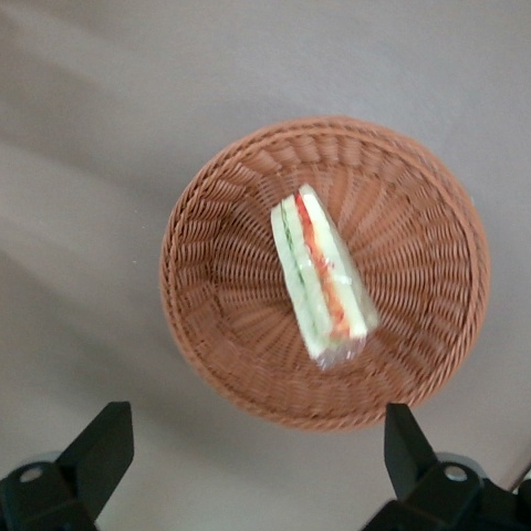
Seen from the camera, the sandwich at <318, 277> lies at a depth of 13.2 inches.
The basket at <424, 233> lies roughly 11.4 inches from the fingertips.
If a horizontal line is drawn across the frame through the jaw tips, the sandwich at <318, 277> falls above it.
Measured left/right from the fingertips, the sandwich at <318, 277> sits 1.3 inches to the right.
